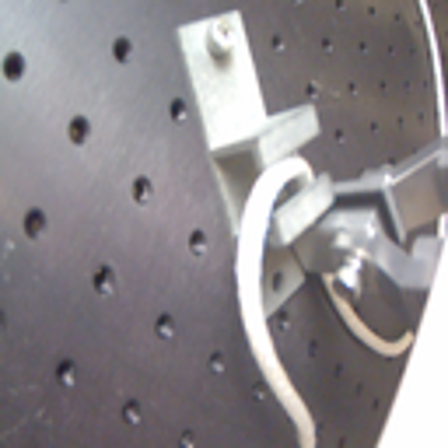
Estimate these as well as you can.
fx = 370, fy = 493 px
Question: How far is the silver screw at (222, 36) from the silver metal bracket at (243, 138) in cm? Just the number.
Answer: 3.2

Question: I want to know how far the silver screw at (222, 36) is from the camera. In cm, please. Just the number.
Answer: 12.1

